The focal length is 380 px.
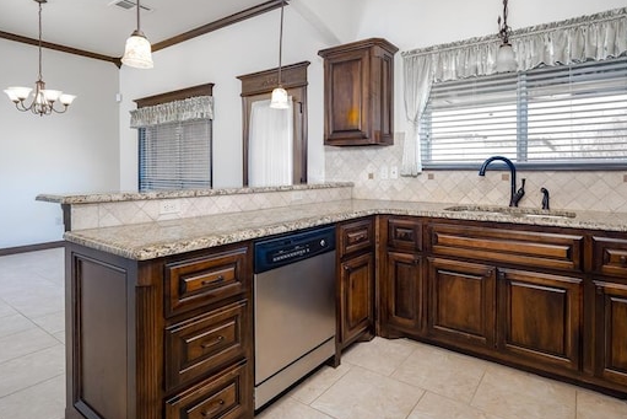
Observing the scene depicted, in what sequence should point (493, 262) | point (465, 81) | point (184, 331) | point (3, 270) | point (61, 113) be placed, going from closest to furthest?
1. point (184, 331)
2. point (493, 262)
3. point (465, 81)
4. point (3, 270)
5. point (61, 113)

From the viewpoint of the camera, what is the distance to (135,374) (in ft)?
4.48

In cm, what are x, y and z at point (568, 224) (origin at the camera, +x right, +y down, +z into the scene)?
(134, 8, 190)

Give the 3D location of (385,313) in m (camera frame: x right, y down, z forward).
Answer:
(0.52, 0.74, 2.68)

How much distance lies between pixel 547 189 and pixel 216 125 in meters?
3.79

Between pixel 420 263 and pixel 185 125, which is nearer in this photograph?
pixel 420 263

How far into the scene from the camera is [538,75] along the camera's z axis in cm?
251

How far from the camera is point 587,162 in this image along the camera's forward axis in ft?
7.77

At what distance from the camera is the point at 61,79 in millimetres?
5929

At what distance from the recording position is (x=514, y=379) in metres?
2.13

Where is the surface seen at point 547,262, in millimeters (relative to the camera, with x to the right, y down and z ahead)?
(1283, 289, 1988)

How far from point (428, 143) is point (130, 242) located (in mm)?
2390

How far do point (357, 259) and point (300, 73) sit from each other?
2246 millimetres

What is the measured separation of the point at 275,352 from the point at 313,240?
596mm

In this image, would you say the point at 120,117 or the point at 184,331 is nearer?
the point at 184,331

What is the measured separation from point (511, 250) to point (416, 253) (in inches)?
23.1

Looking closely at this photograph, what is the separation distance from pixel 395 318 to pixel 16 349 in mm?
2566

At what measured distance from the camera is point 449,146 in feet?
9.67

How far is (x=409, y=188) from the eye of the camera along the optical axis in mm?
3140

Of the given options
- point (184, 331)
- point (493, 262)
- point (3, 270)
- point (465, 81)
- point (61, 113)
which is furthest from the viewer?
point (61, 113)

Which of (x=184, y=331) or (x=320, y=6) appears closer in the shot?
(x=184, y=331)

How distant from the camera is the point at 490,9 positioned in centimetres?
269

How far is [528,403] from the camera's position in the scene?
1.89 meters
